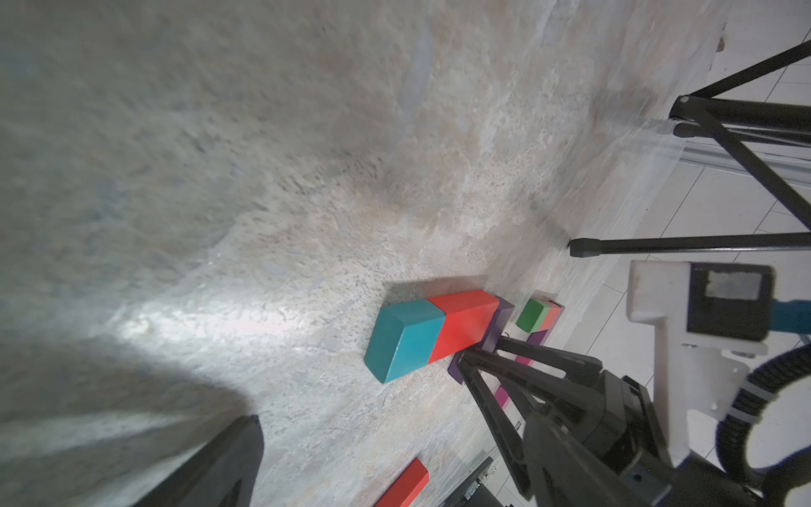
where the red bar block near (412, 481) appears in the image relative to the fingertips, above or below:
below
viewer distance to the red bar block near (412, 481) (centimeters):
24.1
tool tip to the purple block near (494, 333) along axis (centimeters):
9.1
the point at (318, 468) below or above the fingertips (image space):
below
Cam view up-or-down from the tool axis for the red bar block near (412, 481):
down
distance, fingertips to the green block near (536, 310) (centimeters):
22.4
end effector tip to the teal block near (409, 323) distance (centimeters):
3.5
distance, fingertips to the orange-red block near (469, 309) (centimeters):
7.0
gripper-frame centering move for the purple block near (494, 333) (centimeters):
right: 6.8; down: 3.8
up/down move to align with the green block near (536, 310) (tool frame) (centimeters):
down: 7.1
